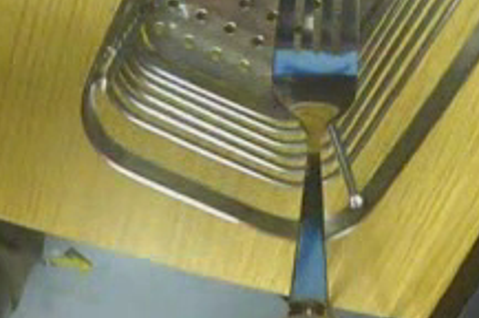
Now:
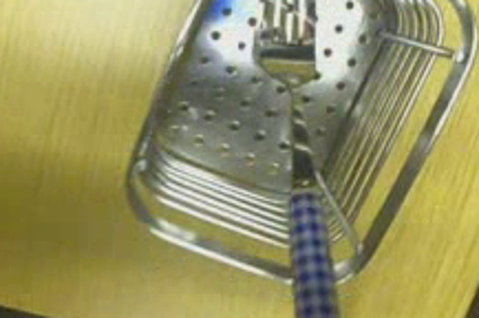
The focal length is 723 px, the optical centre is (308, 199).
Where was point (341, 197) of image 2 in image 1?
[346, 120]
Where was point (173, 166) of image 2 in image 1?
[155, 71]
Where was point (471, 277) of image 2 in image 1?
[478, 216]
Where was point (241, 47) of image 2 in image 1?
out of view
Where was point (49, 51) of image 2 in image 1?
out of view
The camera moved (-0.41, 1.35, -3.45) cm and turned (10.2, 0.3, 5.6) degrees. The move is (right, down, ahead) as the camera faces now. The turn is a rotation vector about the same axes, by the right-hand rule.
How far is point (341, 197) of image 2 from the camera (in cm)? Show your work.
In image 1: (346, 120)
Lens distortion: too large to triangulate
Depth by eye ≈ 29.6 cm
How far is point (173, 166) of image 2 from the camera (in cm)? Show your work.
In image 1: (155, 71)
Lens distortion: too large to triangulate
Depth by eye ≈ 28.8 cm
